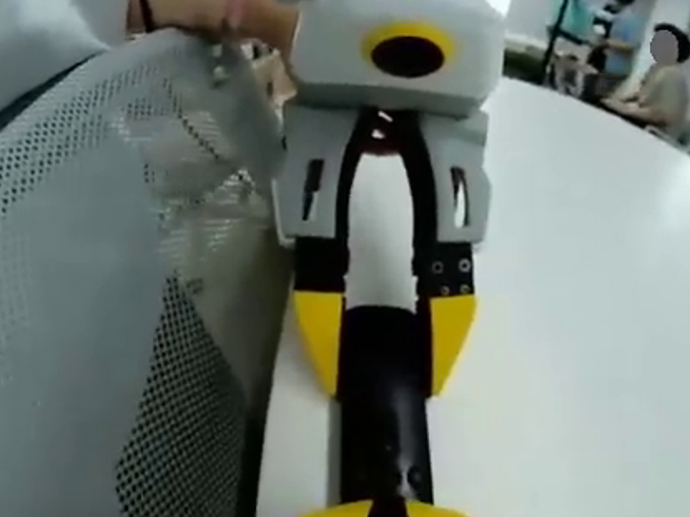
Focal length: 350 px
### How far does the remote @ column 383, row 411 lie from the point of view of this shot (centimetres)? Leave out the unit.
13.1

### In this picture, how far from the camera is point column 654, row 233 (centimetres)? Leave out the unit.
27.2

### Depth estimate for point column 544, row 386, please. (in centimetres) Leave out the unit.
15.5

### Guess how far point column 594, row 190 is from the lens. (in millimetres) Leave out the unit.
314

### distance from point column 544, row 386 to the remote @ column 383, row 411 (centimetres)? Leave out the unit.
9.4

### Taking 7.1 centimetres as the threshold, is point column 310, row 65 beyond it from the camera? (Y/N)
Y

